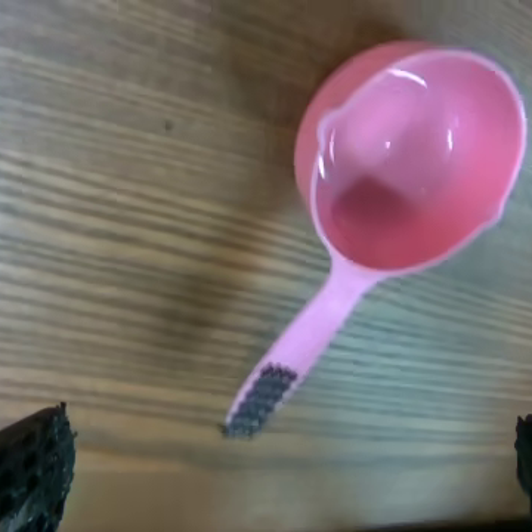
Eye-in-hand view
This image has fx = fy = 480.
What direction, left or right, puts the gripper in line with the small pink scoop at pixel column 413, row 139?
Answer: right
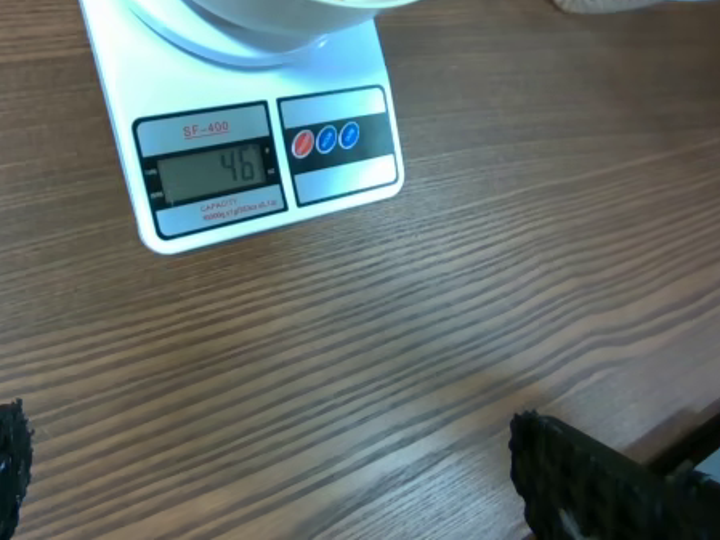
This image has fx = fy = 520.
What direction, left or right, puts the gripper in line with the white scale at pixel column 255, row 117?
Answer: left
